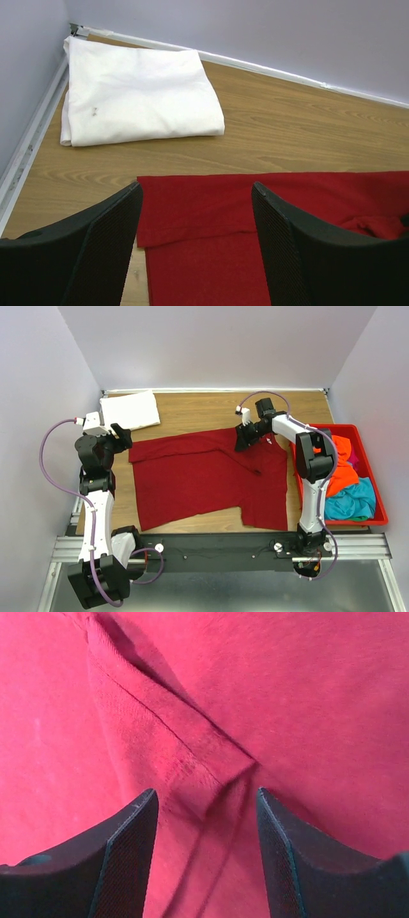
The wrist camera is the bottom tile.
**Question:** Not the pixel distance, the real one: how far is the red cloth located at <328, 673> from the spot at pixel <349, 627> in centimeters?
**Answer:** 1.8 centimeters

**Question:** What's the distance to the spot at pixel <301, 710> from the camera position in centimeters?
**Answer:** 13.4 centimeters

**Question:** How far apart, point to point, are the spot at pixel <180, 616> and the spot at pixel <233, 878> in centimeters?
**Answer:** 12.7 centimeters

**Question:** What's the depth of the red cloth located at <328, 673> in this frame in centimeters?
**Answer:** 12.6 centimeters

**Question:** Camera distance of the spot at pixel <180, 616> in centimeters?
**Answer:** 14.9 centimeters

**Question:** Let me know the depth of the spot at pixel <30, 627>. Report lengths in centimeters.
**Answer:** 19.2 centimeters

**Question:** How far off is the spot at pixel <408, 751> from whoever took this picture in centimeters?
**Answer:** 12.0 centimeters

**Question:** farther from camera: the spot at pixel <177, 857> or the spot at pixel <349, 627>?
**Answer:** the spot at pixel <177, 857>

